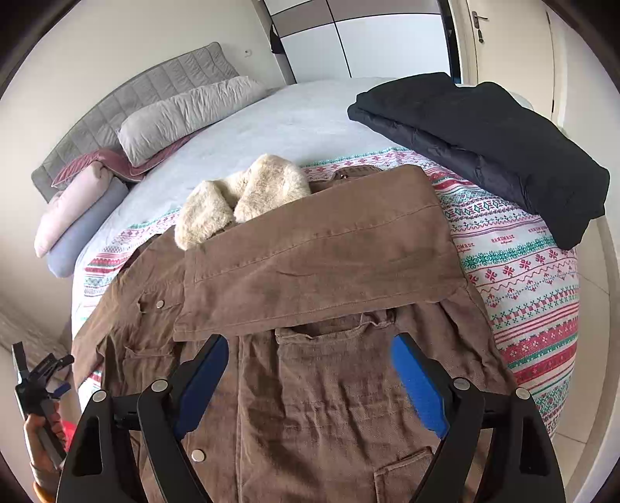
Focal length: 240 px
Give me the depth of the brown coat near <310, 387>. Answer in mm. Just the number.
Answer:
201
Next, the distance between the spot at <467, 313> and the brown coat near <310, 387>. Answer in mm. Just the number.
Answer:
160
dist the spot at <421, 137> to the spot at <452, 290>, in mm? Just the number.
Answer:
331
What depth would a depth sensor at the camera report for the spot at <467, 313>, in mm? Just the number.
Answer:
183
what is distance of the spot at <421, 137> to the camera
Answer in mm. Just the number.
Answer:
370
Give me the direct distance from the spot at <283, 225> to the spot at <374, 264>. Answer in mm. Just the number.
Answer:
138
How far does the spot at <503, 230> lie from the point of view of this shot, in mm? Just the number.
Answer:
255
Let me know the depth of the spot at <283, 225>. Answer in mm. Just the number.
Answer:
324
